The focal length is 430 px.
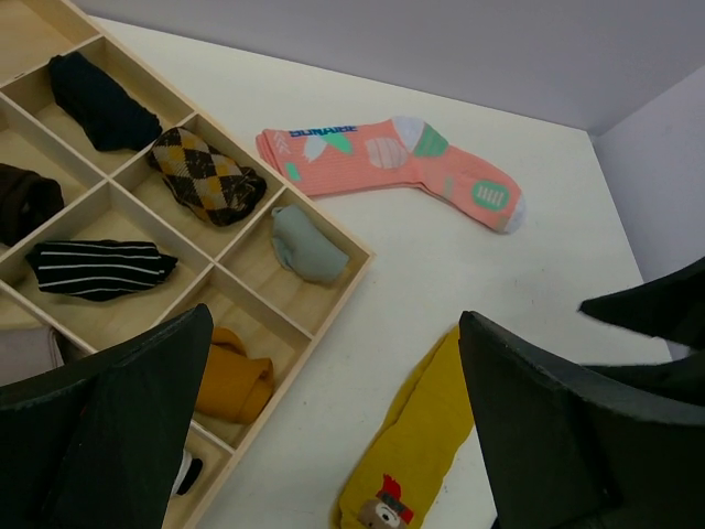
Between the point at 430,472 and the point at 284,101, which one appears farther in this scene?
the point at 284,101

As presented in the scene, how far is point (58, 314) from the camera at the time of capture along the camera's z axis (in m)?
0.337

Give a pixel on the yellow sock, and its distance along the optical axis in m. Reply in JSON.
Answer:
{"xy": [423, 452], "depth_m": 0.421}

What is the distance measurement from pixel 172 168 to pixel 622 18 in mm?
587

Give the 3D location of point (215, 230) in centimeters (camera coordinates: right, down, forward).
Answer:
(-13.1, -3.5, 41.7)

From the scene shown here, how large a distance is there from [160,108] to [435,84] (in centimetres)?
38.8

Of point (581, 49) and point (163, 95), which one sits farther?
point (581, 49)

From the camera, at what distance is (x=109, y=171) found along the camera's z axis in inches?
15.65

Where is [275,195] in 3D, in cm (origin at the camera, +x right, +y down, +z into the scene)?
(-7.1, -6.8, 41.1)

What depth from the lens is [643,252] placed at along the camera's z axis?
2.420ft

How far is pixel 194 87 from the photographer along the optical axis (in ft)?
1.545

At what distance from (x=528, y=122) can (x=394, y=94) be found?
0.262 m

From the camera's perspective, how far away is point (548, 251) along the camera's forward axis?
624 millimetres

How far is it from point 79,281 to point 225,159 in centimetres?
15.9

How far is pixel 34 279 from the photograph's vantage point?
13.12 inches

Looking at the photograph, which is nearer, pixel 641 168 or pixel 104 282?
pixel 104 282

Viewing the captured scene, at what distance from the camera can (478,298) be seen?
0.536m

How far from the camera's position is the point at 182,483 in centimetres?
31.3
